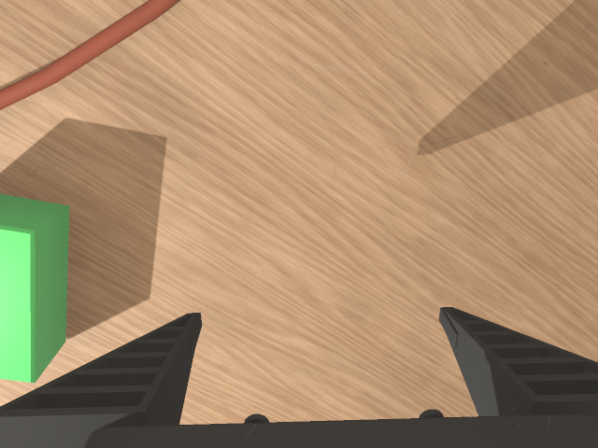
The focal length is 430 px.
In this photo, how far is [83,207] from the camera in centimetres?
17.8

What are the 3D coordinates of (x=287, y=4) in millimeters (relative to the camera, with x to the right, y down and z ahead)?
(-4, -79, 155)

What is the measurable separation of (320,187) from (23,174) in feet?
0.389

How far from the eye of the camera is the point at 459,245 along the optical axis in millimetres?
193

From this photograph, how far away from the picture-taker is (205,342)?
20.5cm

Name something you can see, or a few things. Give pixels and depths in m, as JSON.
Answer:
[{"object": "block", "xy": [32, 285], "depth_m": 0.158}]

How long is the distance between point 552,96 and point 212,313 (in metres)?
0.170

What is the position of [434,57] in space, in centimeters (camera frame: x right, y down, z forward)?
(5.2, -6.3, 16.4)

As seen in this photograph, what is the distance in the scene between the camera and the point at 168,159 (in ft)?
0.567

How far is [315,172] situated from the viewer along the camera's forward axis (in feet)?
0.583

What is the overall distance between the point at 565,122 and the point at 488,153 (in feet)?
0.107

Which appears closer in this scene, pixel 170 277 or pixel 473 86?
pixel 473 86

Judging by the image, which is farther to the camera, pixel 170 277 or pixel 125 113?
pixel 170 277

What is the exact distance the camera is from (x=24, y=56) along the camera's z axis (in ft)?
0.515

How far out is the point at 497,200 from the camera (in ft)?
0.611

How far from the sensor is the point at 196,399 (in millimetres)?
216
